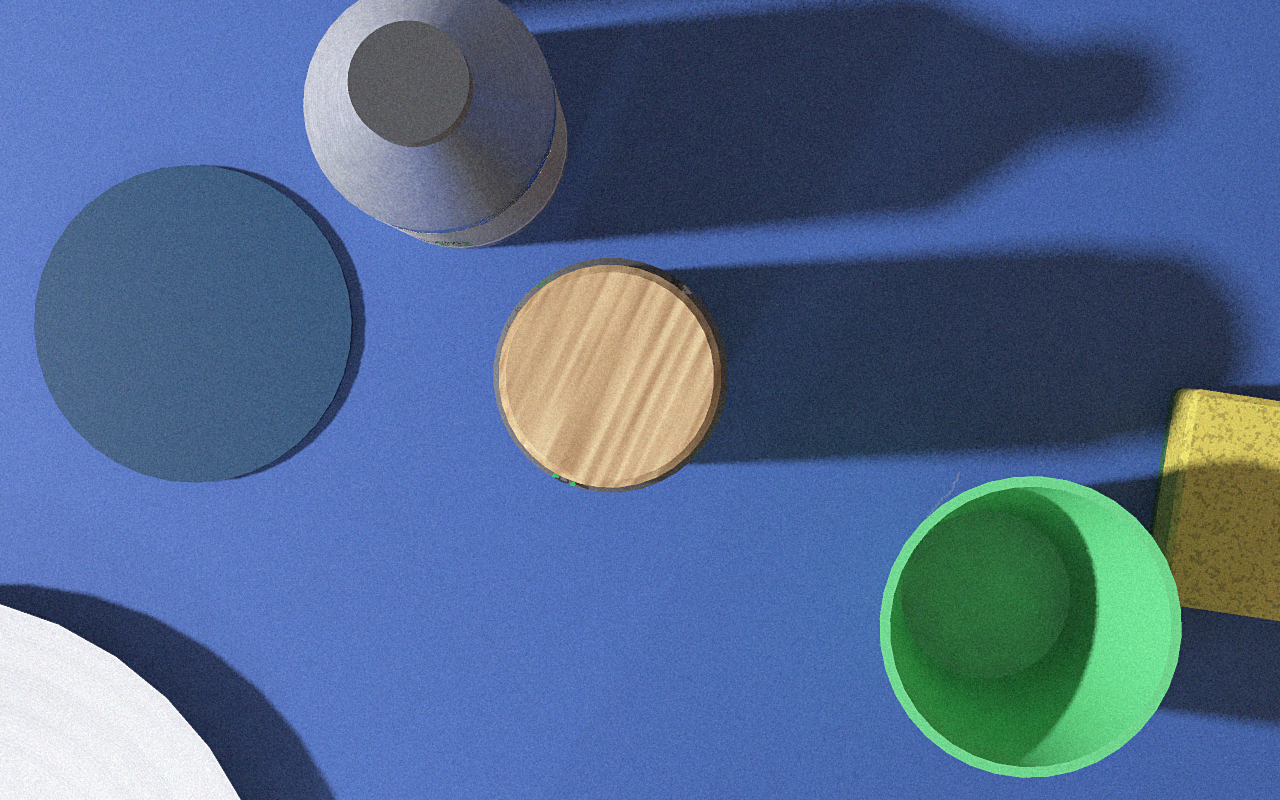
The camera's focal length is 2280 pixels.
Input: How far apart are the cup @ [1030, 626] and the coaster @ [193, 323] in real space, point to point in mm? Return JSON.
Output: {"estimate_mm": 288}
Input: Where along the depth axis is the coaster @ [193, 323], counting from the camera in mm? Return JSON.
Output: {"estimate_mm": 738}
Input: What's the depth to the cup @ [1030, 626] in mm? Return JSON.
Output: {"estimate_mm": 740}
Input: Report the depth value at the bottle @ [437, 118]. In mm, please. Return JSON.
Output: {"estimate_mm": 562}
Input: Am I right that the point at [290, 471] is closer to the camera than the jar @ [610, 375], or not? Return JSON.
Output: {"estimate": false}
Input: Please tell me the depth of the point at [736, 747] as seen from the camera. In mm, please. Return JSON.
Output: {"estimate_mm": 745}
Input: 400 millimeters: is the point at [33, 456] farther than that from the camera? Return JSON.
Output: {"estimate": true}
Input: is the point at [558, 454] nearer to camera compared to the point at [126, 727]
Return JSON.
Output: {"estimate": true}
